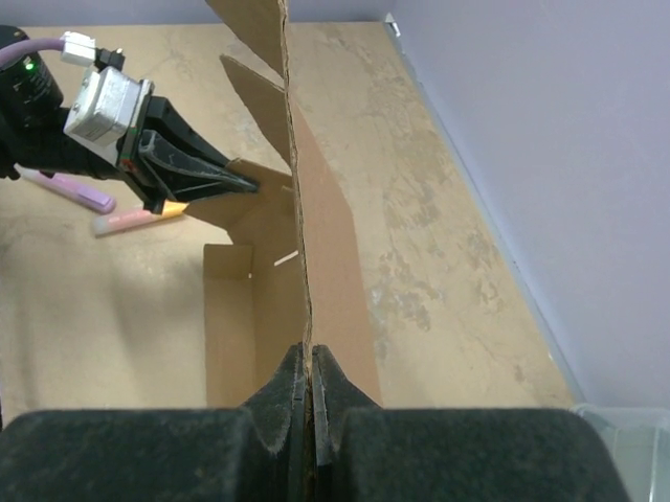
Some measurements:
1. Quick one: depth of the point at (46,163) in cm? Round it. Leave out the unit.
38
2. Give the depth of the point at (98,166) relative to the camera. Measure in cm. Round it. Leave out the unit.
38
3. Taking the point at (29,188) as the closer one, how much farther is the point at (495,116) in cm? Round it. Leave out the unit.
20
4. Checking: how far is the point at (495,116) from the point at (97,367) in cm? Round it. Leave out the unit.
69
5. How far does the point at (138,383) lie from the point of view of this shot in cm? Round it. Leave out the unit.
51
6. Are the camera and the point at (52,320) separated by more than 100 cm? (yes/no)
No.
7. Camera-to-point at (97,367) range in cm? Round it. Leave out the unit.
50
